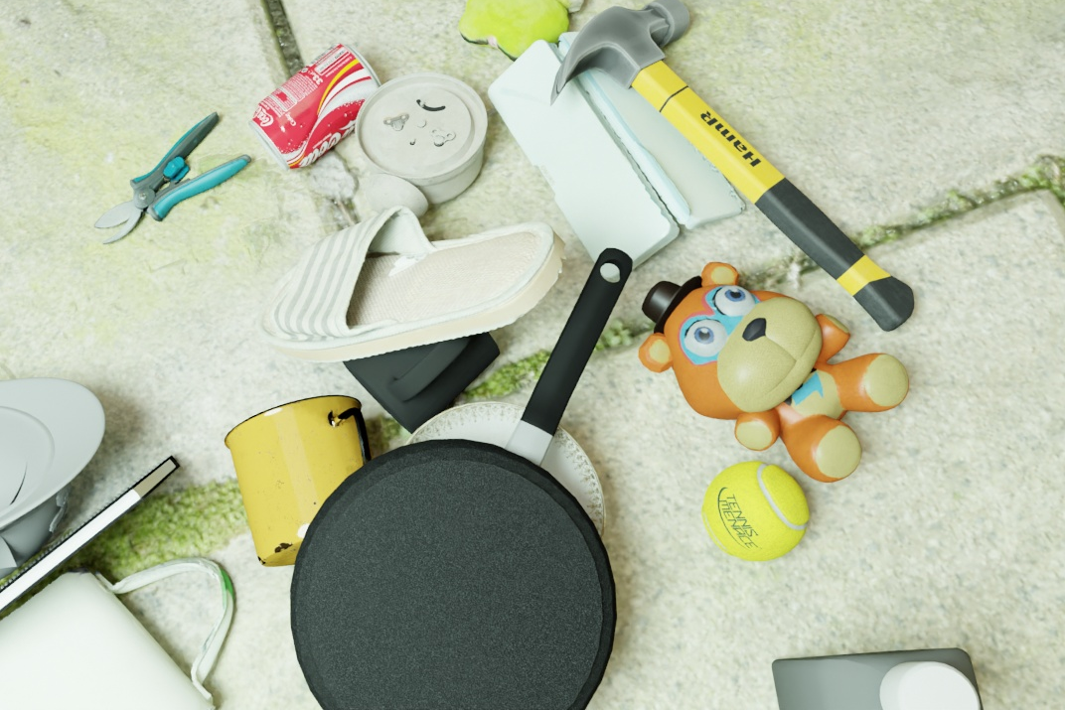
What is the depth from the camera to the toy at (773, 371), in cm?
62.5
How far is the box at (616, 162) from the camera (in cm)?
72.0
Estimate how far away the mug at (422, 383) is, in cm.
65.0
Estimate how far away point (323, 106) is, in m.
0.728
